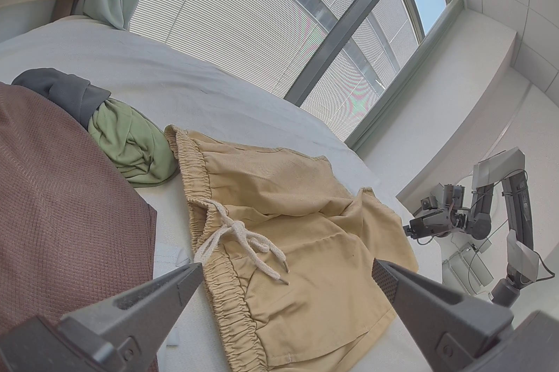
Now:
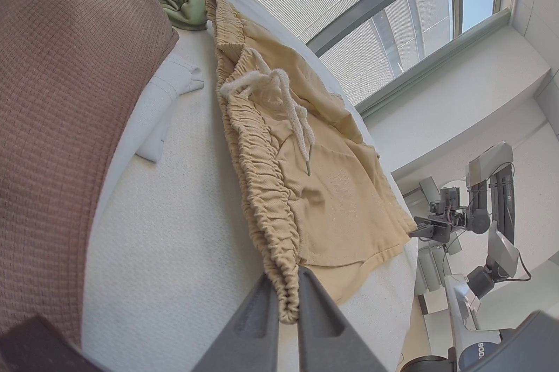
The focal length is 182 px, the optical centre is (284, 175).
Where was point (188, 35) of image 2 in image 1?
[162, 192]
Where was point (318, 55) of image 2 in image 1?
[299, 104]
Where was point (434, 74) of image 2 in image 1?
[412, 83]
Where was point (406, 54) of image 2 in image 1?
[382, 69]
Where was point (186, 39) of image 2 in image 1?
[163, 200]
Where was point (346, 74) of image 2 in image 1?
[331, 111]
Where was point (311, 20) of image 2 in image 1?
[284, 71]
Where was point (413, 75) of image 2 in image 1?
[393, 91]
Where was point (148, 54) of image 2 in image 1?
[141, 275]
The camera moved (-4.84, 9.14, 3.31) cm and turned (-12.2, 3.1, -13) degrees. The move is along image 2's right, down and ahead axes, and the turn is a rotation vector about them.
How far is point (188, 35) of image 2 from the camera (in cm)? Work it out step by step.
Same point in image 1: (162, 192)
Lens distortion: too large to triangulate
Depth by eye ≈ 14.2 cm
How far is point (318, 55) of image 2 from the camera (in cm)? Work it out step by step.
Same point in image 1: (299, 104)
Lens distortion: too large to triangulate
Depth by eye ≈ 129.1 cm
